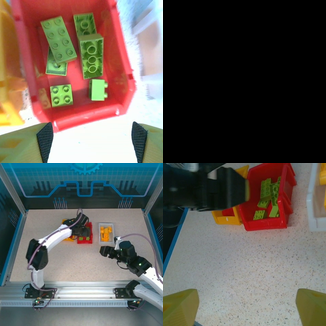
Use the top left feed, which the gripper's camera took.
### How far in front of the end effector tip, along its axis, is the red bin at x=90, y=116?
3.0 in

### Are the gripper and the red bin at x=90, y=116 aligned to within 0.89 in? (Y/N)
N

